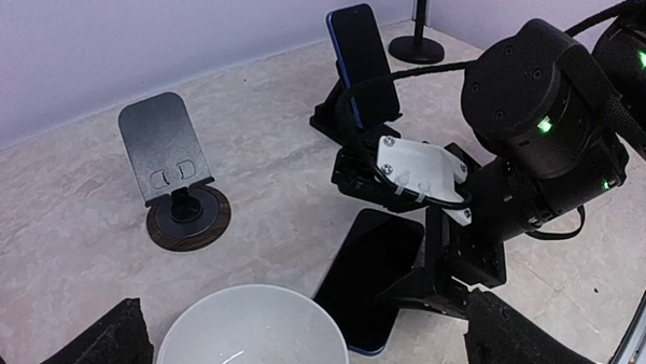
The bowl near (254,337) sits 17 cm from the gripper's fingertips.
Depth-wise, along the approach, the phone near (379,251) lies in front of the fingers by 19 cm.
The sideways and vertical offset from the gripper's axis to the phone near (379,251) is 7 cm to the right and 16 cm down.
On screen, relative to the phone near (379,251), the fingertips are lower.
